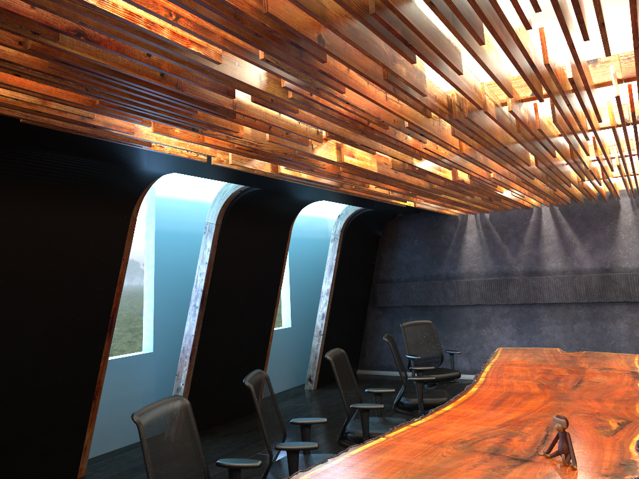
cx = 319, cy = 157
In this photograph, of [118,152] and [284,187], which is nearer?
[118,152]

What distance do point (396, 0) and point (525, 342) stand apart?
29.1ft

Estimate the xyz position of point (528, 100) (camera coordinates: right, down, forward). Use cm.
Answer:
(152, -41, 399)

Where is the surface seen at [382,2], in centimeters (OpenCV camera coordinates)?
(24, -59, 209)

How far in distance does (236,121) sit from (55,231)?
2.69 metres

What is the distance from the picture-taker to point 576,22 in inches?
151

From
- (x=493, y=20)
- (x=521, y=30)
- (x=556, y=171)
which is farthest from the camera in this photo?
(x=556, y=171)

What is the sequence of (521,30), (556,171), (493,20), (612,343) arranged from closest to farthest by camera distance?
1. (493,20)
2. (521,30)
3. (556,171)
4. (612,343)

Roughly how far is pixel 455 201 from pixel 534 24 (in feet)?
15.2

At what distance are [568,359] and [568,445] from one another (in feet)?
12.4

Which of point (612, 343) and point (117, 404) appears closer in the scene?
point (117, 404)

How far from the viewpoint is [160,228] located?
7.76 metres

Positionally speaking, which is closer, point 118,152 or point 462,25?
point 462,25

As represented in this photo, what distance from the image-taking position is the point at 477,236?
10176 millimetres

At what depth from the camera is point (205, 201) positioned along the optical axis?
8654 mm

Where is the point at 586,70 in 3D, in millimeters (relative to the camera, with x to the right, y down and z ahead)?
(1570, -509, 3214)

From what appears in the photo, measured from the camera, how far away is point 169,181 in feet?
26.4

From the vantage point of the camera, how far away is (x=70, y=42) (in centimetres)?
238

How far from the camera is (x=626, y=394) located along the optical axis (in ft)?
15.1

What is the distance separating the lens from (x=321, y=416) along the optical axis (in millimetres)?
7672

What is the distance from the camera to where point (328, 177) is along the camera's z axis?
5616mm

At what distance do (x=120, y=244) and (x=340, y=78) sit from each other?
3877 millimetres

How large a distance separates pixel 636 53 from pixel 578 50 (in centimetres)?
27
